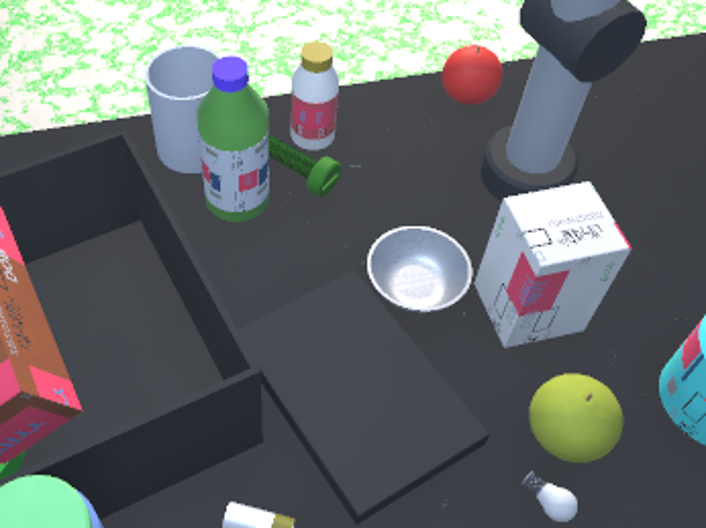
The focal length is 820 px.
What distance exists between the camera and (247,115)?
0.687 m

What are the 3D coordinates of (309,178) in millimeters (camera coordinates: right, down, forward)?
(-42, -82, 785)

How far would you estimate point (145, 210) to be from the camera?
71.7 cm

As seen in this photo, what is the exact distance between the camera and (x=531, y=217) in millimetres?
654

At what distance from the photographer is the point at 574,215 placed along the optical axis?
65.8 centimetres

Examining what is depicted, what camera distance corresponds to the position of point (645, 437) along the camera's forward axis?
2.259 feet

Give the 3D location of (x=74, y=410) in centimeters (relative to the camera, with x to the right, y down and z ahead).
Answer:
(-18.8, 9.9, 53.9)

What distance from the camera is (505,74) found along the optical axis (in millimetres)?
931

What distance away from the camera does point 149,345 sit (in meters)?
0.694

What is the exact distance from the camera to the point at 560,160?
0.806 metres

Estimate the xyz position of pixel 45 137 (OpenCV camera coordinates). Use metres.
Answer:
(-0.321, -0.133, 0.829)

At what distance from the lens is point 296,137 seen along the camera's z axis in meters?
0.840
